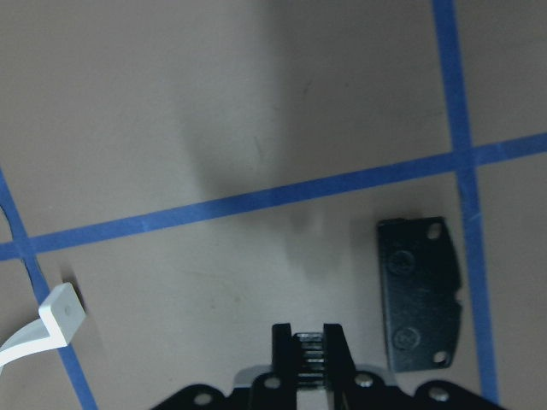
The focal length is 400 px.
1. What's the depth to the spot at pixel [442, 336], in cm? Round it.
21 cm
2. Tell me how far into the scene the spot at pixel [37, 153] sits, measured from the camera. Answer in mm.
205 mm
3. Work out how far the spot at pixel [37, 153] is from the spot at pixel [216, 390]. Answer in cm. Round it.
16 cm
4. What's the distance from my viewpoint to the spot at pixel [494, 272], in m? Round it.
0.22 m
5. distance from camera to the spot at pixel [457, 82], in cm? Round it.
19 cm
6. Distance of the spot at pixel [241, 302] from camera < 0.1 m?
No
